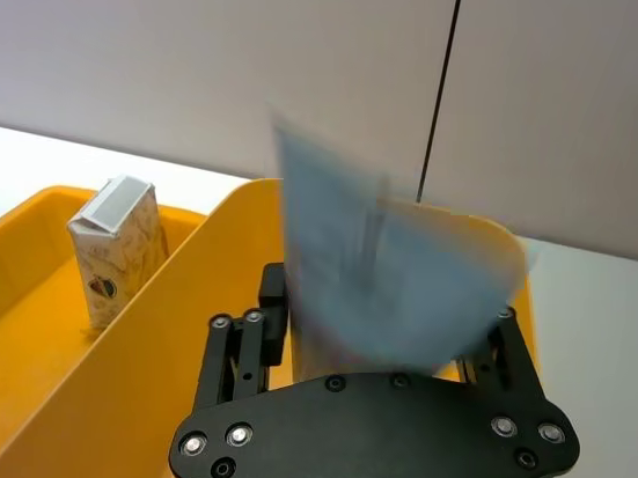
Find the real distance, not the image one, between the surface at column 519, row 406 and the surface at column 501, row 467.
~1.8cm
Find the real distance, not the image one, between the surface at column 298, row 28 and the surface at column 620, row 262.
~35.5cm
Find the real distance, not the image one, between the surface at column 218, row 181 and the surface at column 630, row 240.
~40.3cm
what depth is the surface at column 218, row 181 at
~49.0cm
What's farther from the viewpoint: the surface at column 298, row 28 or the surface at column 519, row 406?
The surface at column 298, row 28
